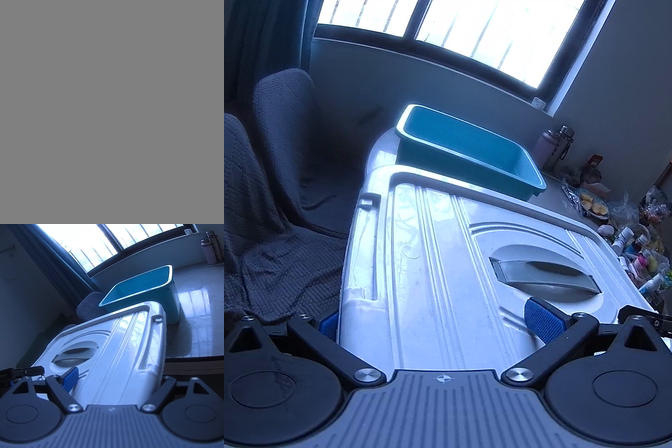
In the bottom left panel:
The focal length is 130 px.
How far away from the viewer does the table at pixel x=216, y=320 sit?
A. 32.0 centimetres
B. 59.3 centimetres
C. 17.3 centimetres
A

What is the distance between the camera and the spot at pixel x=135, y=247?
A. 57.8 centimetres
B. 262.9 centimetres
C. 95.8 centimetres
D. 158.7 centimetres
C

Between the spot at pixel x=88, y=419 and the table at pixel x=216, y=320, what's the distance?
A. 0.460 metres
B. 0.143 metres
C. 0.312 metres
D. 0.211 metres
A

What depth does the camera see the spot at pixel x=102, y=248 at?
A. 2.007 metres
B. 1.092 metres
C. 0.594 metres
B

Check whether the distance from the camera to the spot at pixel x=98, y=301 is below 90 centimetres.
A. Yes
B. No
B

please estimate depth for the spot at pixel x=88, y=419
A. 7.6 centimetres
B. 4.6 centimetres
B

